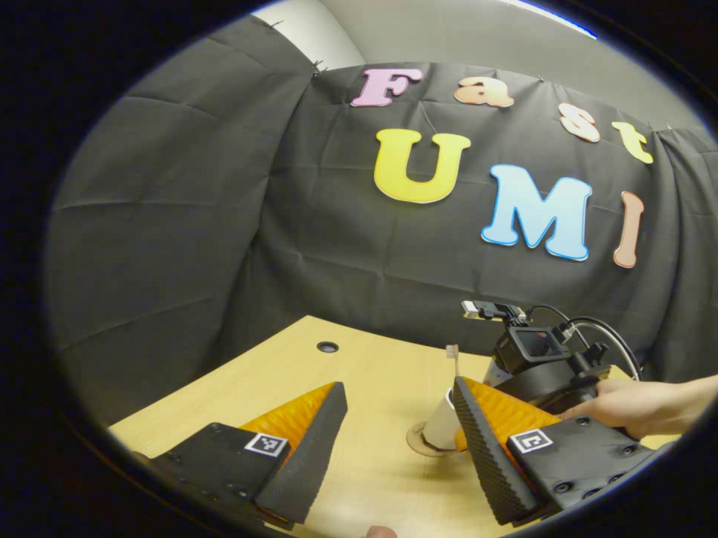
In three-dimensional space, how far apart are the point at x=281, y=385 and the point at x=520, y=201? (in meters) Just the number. 0.980
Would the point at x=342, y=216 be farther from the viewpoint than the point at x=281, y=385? Yes.
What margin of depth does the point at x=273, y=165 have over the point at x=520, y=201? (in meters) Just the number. 0.353
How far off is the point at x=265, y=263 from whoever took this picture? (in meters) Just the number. 1.066
